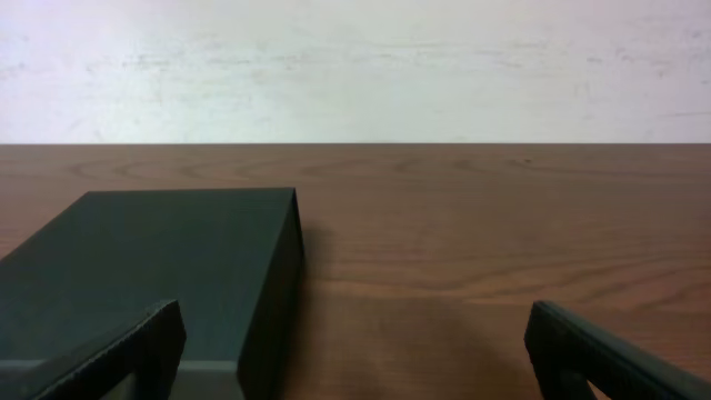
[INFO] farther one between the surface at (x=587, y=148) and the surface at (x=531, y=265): The surface at (x=587, y=148)
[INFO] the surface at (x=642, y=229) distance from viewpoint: 38 cm
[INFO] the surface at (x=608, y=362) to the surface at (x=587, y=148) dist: 60 cm
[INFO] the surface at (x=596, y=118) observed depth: 55 cm
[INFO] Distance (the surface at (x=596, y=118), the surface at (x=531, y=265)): 34 cm
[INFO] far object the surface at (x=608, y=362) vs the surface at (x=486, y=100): The surface at (x=486, y=100)
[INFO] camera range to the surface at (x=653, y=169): 49 cm
